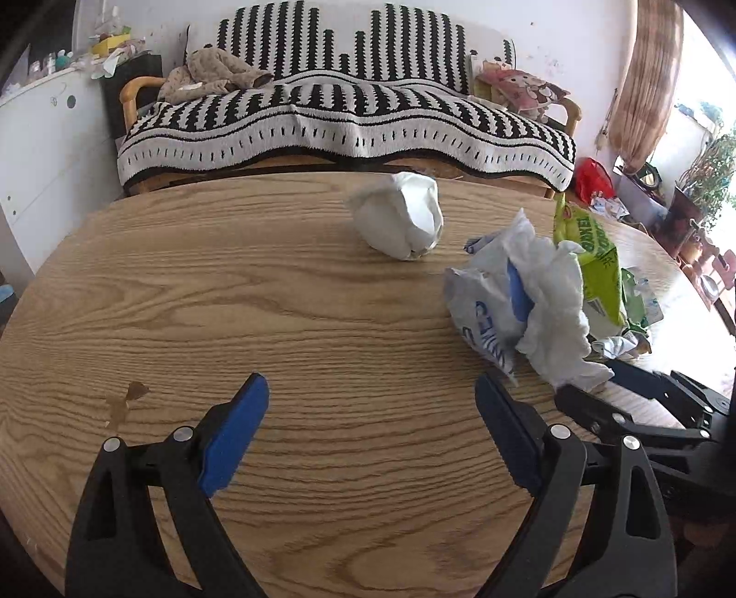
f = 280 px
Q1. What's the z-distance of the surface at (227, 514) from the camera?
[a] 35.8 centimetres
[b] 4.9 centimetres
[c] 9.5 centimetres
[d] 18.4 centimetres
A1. [c] 9.5 centimetres

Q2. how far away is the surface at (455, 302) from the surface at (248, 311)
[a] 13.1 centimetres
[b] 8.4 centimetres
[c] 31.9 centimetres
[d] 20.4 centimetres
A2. [a] 13.1 centimetres

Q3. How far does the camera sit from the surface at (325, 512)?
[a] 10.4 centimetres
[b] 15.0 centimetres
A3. [a] 10.4 centimetres

